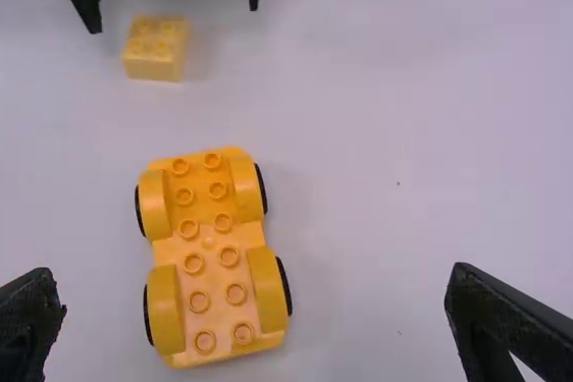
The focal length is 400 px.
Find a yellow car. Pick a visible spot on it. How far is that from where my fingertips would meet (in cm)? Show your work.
Where the fingertips would meet: at (252, 288), depth ≈ 9.5 cm
Yellow car: at (218, 299), depth ≈ 16.5 cm
Forward = object depth − fingertip depth = 16.5 − 9.5 = 7.0 cm
Right of the fingertips ≈ -1.4 cm
Down from the fingertips ≈ 3.1 cm
Total distance = √(forward² + right² + down²) = √(7.0² + (-1.4)² + 3.1²) = 7.8 cm
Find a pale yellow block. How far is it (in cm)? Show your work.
Pixel: (152, 56)
Opposite edges: (152, 79), (157, 18)
Apparent size = √((157 − 152)² + (79 − 18)²) = 61 px
Physical size ≈ 3.9 cm
Distance from the camera = focal length × physical size ÷ apparent size = 400 × 3.9 ÷ 61 = 25.6 cm
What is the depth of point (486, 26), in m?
0.275
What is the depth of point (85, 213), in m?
0.208
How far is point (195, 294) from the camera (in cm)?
16.6
